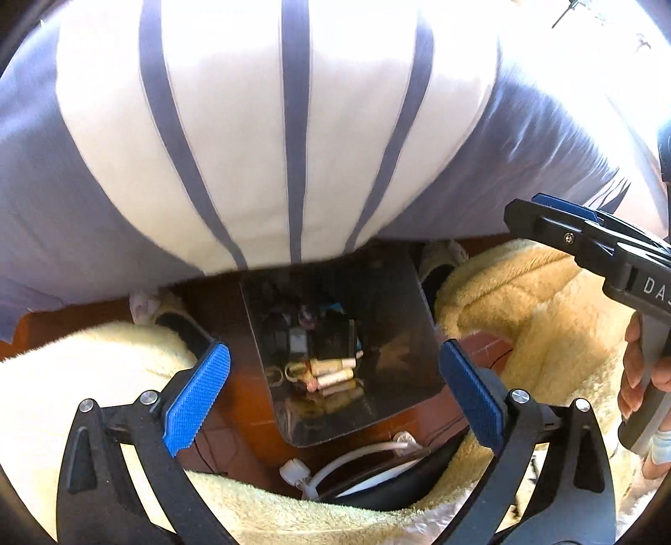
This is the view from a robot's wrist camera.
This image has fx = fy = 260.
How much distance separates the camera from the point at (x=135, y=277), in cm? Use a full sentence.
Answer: The scene depth at the point at (x=135, y=277) is 19.0 cm.
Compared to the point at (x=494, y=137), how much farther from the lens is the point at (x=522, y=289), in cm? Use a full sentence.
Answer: Along the optical axis, the point at (x=522, y=289) is offset behind the point at (x=494, y=137) by 15.7 cm.
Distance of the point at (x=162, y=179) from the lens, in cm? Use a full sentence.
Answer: In this image, the depth of the point at (x=162, y=179) is roughly 9.7 cm.
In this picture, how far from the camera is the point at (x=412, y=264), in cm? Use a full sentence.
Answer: The distance between the lens and the point at (x=412, y=264) is 29.1 cm.
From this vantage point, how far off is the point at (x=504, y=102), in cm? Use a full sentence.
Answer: In camera coordinates, the point at (x=504, y=102) has a depth of 9.8 cm.
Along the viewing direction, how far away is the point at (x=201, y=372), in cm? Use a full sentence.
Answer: In camera coordinates, the point at (x=201, y=372) has a depth of 7.9 cm.
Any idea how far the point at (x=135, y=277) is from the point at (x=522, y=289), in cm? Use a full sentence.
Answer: The estimated distance from the point at (x=522, y=289) to the point at (x=135, y=277) is 44.6 cm.
